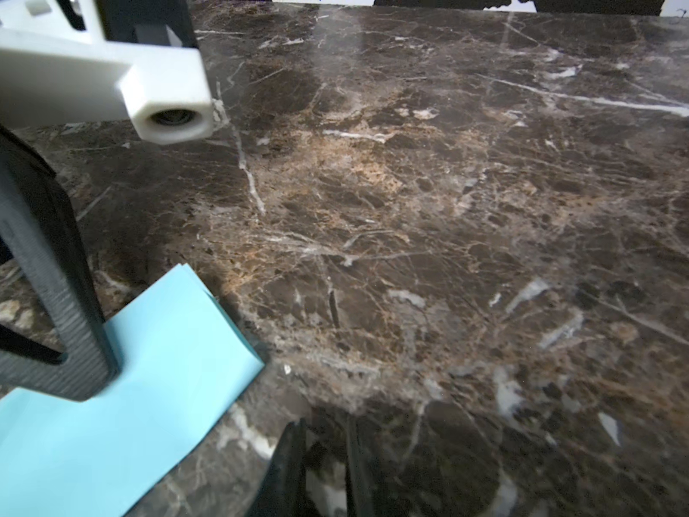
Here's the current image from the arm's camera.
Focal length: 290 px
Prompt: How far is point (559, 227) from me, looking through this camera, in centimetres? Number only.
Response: 14.9

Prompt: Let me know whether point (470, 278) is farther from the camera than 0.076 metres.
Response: yes

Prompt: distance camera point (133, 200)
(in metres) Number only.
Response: 0.167

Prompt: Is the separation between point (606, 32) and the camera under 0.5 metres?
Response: yes

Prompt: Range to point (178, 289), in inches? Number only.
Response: 4.5

